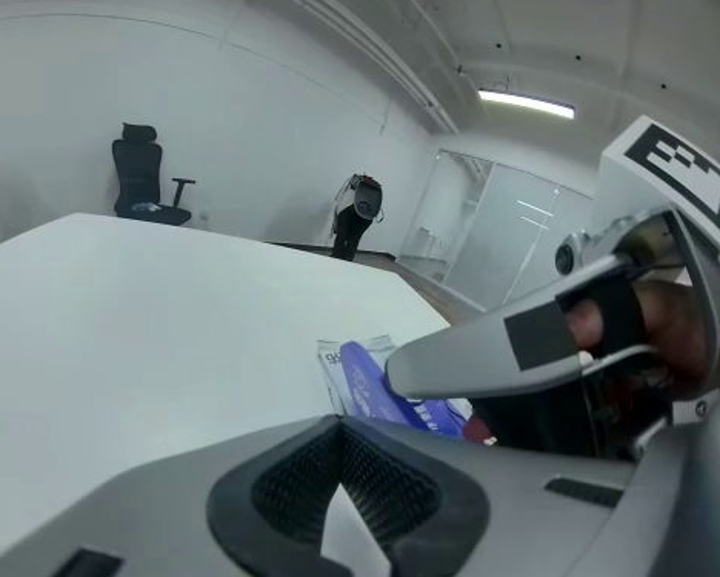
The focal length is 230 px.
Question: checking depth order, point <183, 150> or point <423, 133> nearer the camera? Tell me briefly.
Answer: point <183, 150>

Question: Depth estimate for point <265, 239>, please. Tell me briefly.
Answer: Approximately 2.78 m.

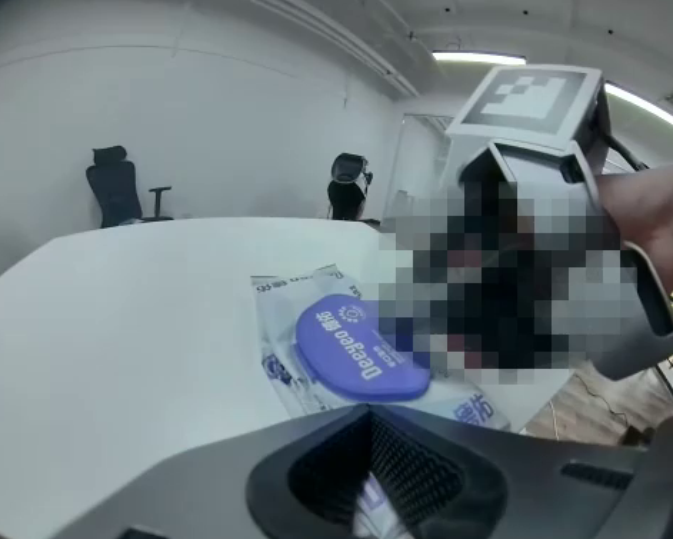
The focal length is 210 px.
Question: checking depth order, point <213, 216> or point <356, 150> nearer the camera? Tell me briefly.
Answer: point <213, 216>

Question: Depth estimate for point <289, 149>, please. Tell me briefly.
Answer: Approximately 2.78 m.

